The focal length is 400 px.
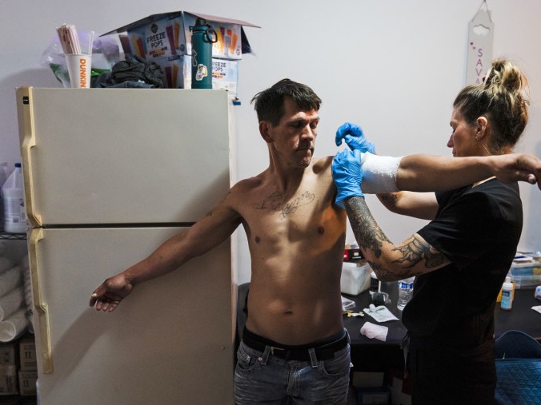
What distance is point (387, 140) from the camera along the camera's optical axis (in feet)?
8.13

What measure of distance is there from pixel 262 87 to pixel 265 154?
15.4 inches

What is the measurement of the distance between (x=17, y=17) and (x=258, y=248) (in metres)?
1.86

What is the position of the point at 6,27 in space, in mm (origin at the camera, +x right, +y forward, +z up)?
(-1412, 2162, 939)

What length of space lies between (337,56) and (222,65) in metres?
0.93

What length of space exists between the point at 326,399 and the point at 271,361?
24cm

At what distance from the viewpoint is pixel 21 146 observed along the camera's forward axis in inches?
58.9

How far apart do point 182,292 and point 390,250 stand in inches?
33.5

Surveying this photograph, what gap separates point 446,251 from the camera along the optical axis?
1.24m

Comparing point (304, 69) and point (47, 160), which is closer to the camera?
point (47, 160)

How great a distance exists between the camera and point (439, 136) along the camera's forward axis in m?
2.51

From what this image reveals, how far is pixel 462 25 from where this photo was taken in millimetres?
2412

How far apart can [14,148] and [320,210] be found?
71.5 inches

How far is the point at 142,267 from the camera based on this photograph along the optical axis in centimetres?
155

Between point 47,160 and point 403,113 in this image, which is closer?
point 47,160

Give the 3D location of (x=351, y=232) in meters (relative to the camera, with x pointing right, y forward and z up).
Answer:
(0.51, 2.53, -0.19)

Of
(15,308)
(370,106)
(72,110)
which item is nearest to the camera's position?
(72,110)

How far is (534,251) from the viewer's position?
267cm

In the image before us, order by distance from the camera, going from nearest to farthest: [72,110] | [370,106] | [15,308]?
1. [72,110]
2. [15,308]
3. [370,106]

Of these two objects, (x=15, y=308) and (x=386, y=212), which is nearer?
(x=15, y=308)

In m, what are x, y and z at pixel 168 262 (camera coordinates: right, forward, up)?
(-0.39, 1.53, -0.23)

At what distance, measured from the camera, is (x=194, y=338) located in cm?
164

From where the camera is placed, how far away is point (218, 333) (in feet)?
5.39
